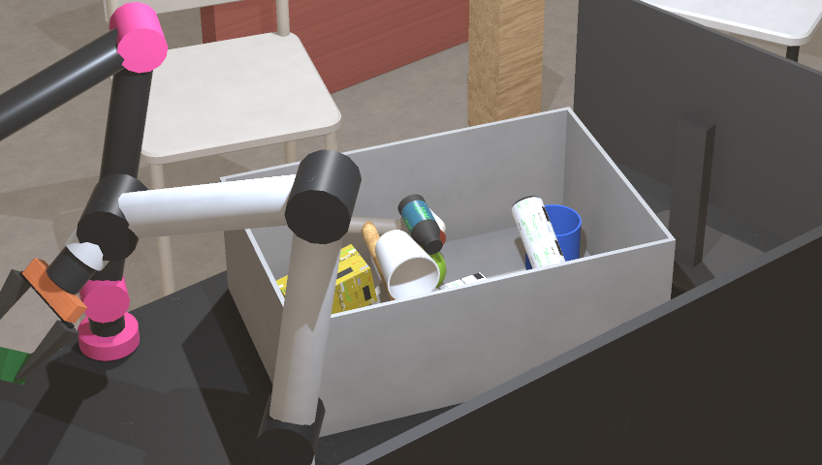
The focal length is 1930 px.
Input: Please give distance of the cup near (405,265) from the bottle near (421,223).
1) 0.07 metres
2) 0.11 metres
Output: 1
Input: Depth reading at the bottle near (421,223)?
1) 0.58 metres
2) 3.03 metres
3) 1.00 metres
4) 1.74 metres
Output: 2
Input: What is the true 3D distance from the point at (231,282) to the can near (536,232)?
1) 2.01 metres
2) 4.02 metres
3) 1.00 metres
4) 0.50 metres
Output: 4
